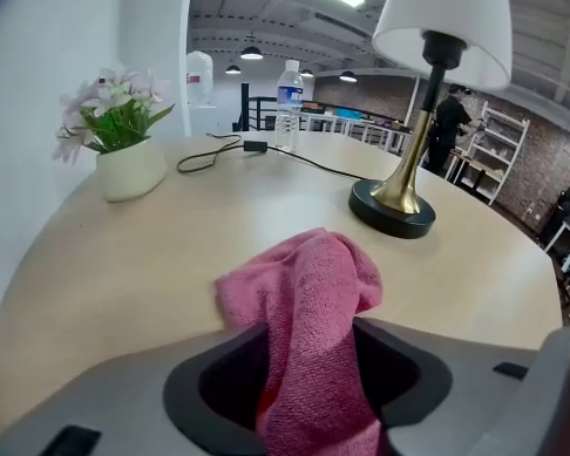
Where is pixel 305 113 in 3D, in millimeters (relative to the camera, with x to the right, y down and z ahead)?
(313, -1994, 2733)

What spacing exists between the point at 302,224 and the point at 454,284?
18.9cm

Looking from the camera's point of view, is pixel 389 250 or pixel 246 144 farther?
pixel 246 144

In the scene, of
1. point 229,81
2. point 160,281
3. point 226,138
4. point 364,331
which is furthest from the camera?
point 229,81

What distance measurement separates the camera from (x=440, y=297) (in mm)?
125

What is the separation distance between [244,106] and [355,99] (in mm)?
3560

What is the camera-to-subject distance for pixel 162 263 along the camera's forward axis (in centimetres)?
15.6

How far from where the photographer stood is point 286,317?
9.9 centimetres

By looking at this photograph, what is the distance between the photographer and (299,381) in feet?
0.214

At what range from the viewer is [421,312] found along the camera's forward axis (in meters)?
0.115

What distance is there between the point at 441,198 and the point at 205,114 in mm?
1798

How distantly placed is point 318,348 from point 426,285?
0.456ft

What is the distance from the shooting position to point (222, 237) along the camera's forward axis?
0.615 ft

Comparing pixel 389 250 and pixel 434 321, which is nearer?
pixel 434 321

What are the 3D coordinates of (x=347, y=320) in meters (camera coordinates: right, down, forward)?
(0.033, 0.051, 0.085)

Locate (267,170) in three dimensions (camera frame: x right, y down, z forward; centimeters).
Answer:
(-3.5, -11.6, 34.9)

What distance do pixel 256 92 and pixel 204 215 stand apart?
19.987ft

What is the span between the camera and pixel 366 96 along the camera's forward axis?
438.6 cm

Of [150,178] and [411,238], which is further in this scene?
[150,178]

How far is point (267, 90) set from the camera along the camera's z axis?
15.438 feet

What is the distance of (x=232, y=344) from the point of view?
0.068m

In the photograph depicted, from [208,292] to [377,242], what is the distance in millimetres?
182

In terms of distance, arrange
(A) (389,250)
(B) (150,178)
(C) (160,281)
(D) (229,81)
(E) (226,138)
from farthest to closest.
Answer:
(D) (229,81) → (E) (226,138) → (B) (150,178) → (A) (389,250) → (C) (160,281)
